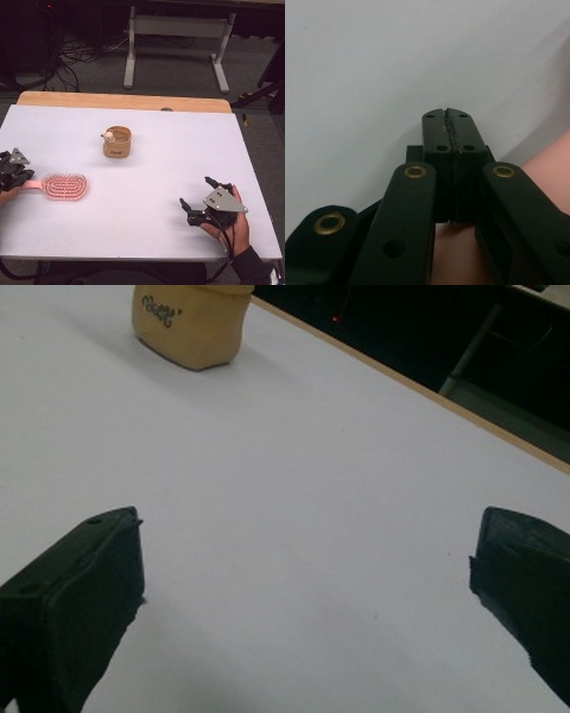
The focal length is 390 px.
How far would I have to move to get from the small tan cup at 191,320 to point 463,549 in a straight line?

about 228 millimetres

distance from camera to the small tan cup at 191,320?

about 263 millimetres

At what distance from the camera does point 451,357 appear?

about 1508 millimetres

